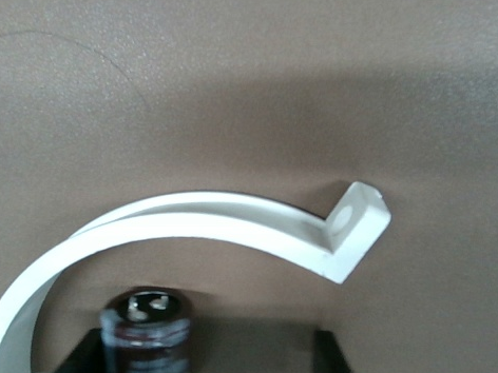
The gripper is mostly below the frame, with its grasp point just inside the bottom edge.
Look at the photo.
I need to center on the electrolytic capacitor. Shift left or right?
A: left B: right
A
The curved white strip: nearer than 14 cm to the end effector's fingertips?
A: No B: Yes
B
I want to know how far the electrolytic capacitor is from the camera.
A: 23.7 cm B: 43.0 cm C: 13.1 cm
C
